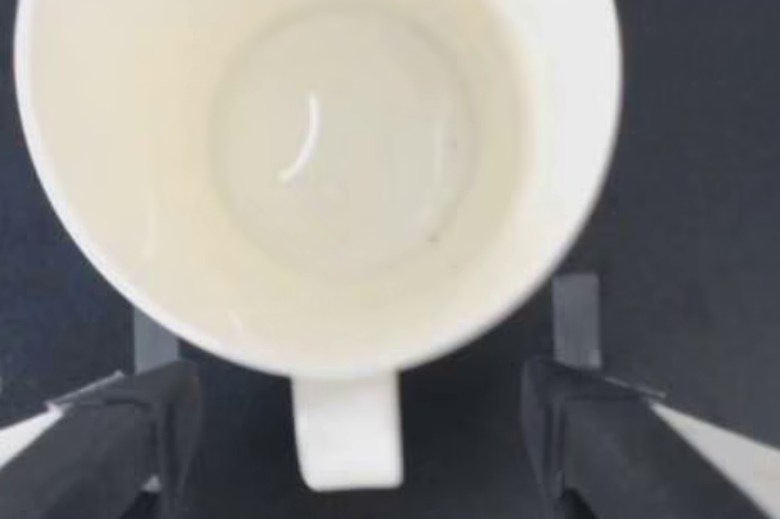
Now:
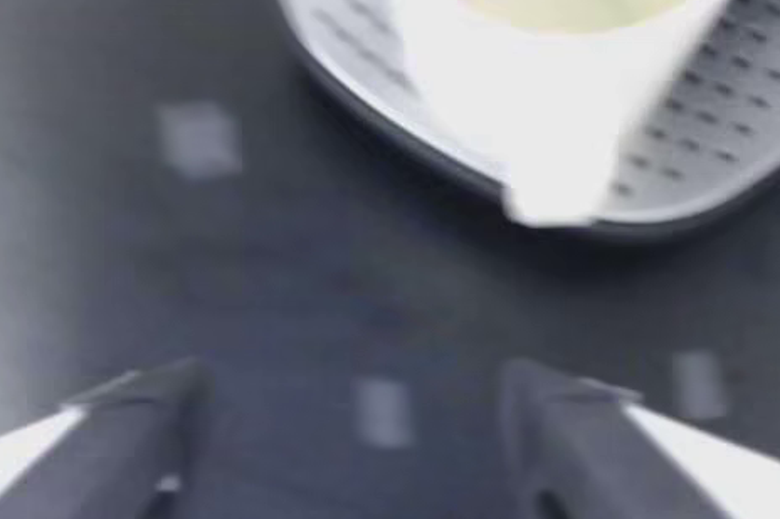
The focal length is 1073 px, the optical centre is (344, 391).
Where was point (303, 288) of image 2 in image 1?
out of view
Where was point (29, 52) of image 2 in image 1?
out of view
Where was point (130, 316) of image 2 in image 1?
out of view
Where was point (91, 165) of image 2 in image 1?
out of view
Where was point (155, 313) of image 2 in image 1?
out of view
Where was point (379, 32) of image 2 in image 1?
out of view
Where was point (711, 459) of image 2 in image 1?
on the gripper
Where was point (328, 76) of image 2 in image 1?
out of view
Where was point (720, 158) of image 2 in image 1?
out of view
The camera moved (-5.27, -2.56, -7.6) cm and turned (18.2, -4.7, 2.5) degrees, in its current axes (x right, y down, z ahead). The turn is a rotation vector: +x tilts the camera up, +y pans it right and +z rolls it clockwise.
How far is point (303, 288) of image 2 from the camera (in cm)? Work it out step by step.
Same point in image 1: out of view, so can't triangulate
Depth ≈ 32.8 cm
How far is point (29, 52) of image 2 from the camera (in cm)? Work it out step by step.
Same point in image 1: out of view, so can't triangulate
Depth ≈ 35.1 cm
